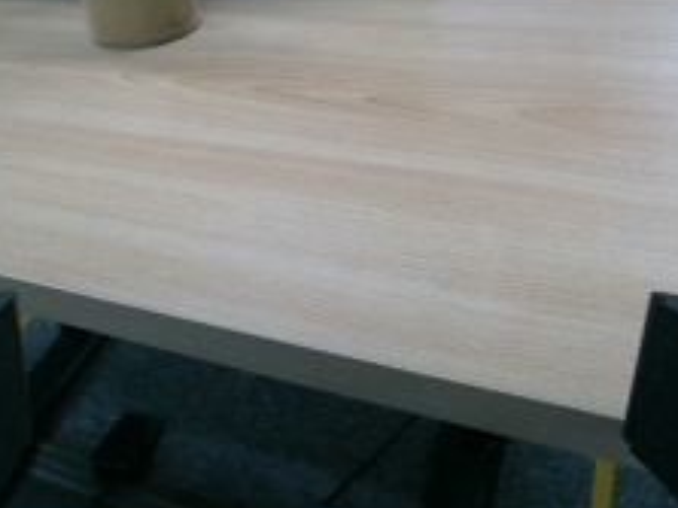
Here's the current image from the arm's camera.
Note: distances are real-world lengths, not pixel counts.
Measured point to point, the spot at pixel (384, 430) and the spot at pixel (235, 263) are 71.8 cm apart.
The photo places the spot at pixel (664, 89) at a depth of 28.0 cm.
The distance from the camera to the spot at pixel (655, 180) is 23.2 cm.
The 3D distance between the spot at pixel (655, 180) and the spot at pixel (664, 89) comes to 6.8 cm.
